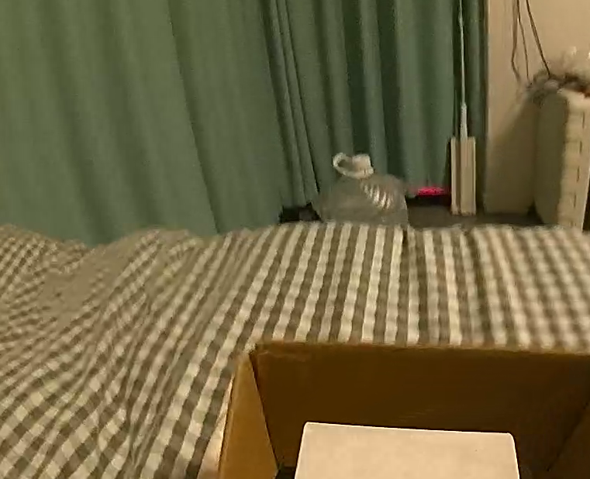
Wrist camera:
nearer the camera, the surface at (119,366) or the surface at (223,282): surface at (119,366)
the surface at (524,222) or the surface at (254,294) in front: surface at (254,294)
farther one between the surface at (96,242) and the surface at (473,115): surface at (473,115)
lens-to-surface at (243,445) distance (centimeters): 19
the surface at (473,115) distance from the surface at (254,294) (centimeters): 184
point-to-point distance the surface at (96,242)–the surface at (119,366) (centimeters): 81
